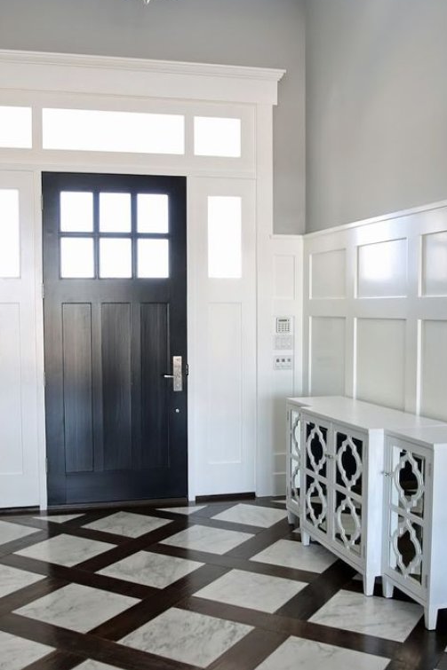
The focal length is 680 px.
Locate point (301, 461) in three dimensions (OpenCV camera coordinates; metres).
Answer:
(0.47, 0.76, 4.06)

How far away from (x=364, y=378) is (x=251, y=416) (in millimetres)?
1073

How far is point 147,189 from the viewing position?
4770mm

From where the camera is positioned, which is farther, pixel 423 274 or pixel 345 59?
pixel 345 59

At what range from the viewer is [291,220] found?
202 inches

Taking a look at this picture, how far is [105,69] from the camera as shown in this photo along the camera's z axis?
4.64 m

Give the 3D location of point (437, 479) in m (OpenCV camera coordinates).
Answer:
(0.89, 0.61, 2.85)

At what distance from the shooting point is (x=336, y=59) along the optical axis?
15.3ft

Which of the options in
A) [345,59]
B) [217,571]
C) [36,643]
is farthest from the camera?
[345,59]

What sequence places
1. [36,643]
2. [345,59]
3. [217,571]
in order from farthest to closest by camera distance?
[345,59], [217,571], [36,643]

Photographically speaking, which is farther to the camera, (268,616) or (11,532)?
(11,532)

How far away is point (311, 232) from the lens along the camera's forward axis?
5072mm

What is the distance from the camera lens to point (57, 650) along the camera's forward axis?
2671mm

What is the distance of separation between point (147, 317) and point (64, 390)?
0.77 meters

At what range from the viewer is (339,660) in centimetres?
262

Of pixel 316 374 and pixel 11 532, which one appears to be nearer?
pixel 11 532

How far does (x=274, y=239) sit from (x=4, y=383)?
218cm

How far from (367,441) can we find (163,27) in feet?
10.8

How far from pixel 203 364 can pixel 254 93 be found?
1.98 metres

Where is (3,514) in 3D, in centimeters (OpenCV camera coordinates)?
(-149, 122, 450)

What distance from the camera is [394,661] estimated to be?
8.55 ft

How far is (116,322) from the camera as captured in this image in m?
4.70

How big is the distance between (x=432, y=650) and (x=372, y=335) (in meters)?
1.91
